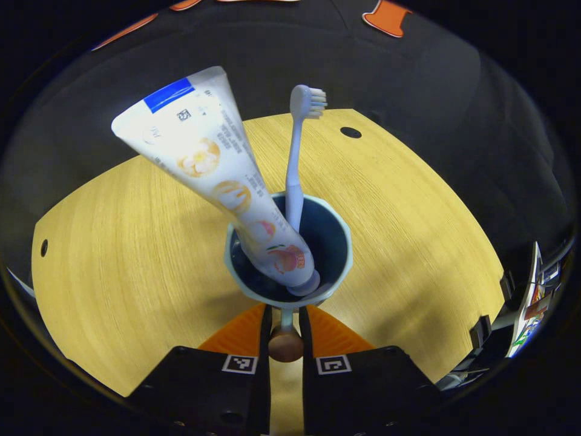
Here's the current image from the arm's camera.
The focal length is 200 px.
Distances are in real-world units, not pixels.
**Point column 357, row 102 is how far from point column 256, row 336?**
approx. 0.670 m

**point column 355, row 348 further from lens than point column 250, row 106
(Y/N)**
N

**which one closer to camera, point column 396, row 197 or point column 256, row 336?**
point column 256, row 336

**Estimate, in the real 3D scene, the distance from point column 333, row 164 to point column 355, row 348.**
approx. 0.288 m

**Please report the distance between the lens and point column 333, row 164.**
approx. 0.300 m

